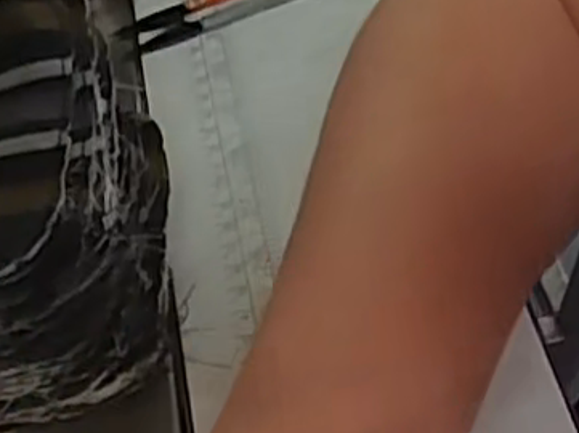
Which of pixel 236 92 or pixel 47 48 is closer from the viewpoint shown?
pixel 47 48

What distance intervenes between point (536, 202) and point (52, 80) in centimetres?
15.0

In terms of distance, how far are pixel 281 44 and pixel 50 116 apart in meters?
0.16

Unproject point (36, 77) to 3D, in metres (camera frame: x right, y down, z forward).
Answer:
(-0.075, -0.041, 0.308)

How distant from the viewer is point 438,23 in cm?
34.3

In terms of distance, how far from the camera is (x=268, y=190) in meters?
0.39

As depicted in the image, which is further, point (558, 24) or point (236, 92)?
point (236, 92)

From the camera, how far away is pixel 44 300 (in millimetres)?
263

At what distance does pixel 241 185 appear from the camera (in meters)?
0.39

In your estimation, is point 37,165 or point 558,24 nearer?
point 37,165

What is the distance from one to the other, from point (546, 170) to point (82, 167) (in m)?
0.14

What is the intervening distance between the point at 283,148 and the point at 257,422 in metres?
0.17

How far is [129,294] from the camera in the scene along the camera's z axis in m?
0.31

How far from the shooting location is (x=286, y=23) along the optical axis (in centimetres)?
44.6

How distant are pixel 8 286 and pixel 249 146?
16.4 centimetres

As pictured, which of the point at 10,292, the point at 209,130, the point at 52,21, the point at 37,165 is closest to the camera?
the point at 10,292

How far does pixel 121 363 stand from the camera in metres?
0.29

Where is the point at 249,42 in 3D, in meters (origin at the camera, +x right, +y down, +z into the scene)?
(-0.017, -0.072, 0.436)

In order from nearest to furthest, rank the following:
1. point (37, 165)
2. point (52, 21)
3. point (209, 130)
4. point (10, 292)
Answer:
point (10, 292)
point (37, 165)
point (52, 21)
point (209, 130)

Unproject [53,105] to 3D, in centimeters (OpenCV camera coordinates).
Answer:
(-6.8, -3.2, 29.9)

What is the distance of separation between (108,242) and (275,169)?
13.1 centimetres

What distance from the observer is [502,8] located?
342 mm

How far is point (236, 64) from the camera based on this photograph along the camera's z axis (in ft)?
1.40
